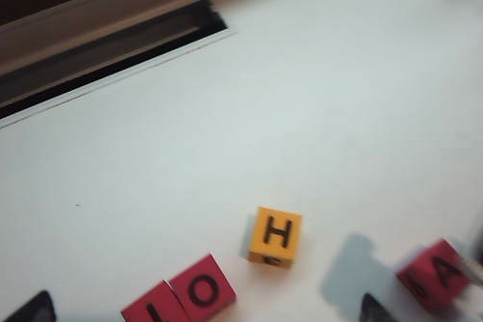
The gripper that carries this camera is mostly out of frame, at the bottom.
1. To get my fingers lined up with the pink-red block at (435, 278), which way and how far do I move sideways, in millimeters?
199 mm to the right
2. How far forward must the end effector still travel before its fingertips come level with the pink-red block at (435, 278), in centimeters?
approx. 26 cm
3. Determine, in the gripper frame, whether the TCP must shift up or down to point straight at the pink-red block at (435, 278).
down
